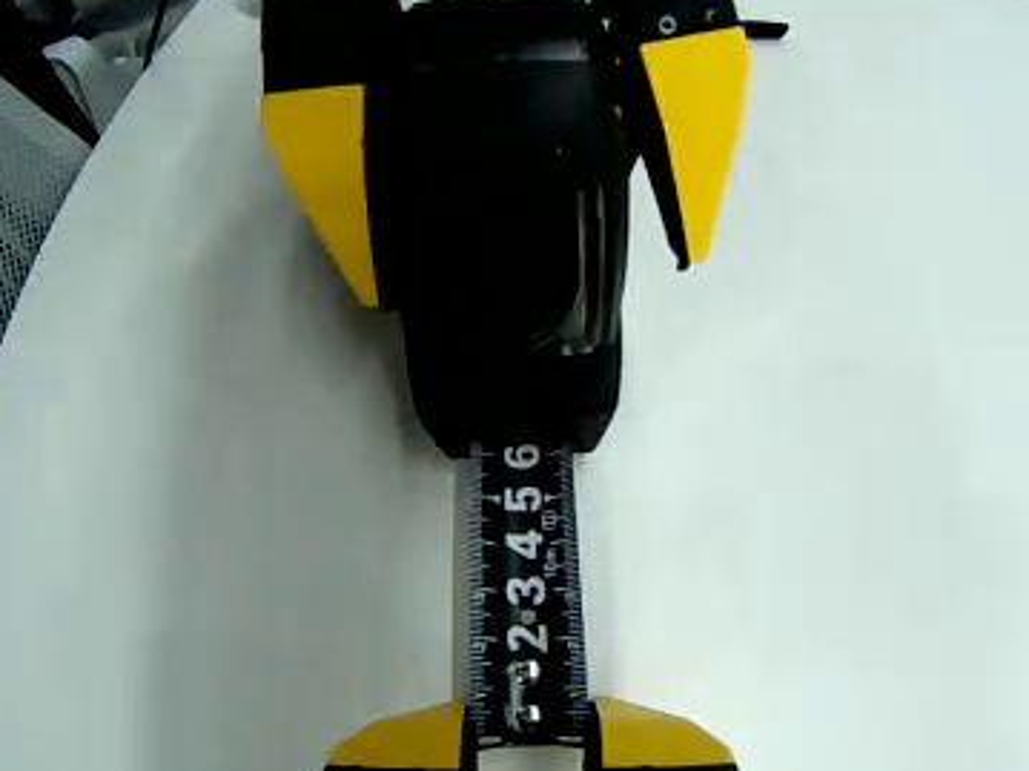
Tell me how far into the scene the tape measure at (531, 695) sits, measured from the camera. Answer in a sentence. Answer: The distance from the camera to the tape measure at (531, 695) is 10.8 centimeters.
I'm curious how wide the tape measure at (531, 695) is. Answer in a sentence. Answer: The width across the tape measure at (531, 695) works out to 2.2 centimeters.
